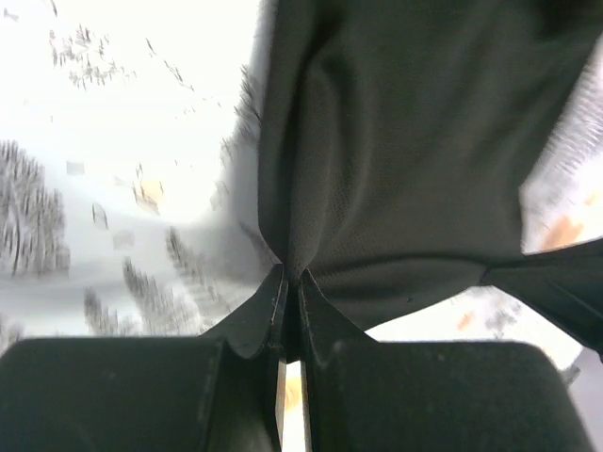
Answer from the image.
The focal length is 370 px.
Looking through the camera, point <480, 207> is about 21 centimeters away.
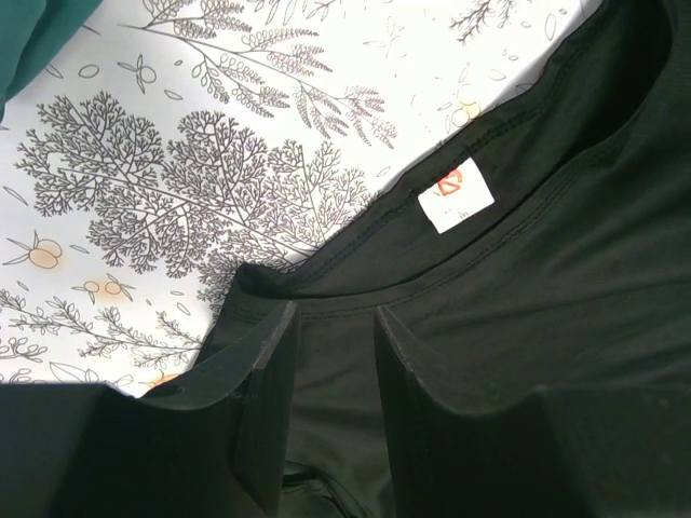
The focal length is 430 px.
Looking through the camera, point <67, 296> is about 19 centimeters away.
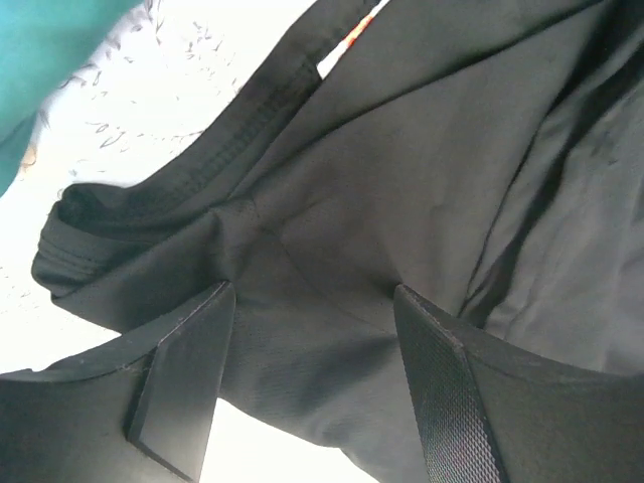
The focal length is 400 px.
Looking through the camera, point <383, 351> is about 16 centimeters away.
